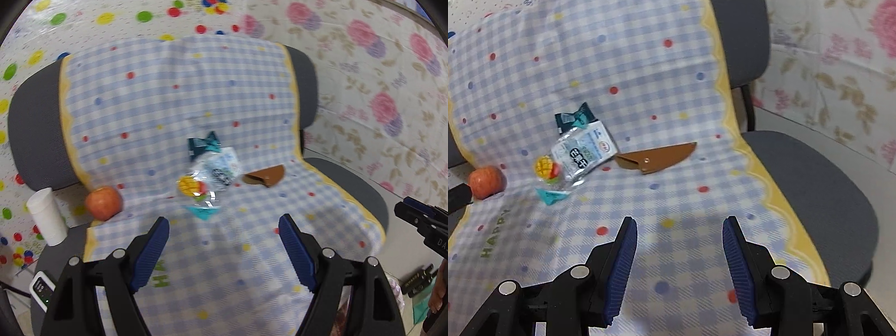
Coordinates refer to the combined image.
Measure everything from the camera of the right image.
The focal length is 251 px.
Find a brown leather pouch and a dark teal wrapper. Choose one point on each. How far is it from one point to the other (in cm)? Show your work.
Brown leather pouch: pixel (657, 157), depth ≈ 42.6 cm
Dark teal wrapper: pixel (574, 121), depth ≈ 42.9 cm
Gap across the image ≈ 17.0 cm
Depth gap = 42.9 − 42.6 = 0.3 cm
Distance = √(gap across the image² + depth gap²) = √(17.0² + 0.3²) = 17.0 cm
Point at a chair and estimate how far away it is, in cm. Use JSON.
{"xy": [817, 178], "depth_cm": 32.4}
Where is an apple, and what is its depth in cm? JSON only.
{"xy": [486, 182], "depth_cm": 40.7}
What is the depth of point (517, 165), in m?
0.459
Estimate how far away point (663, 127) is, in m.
0.481
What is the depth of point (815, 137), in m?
0.541
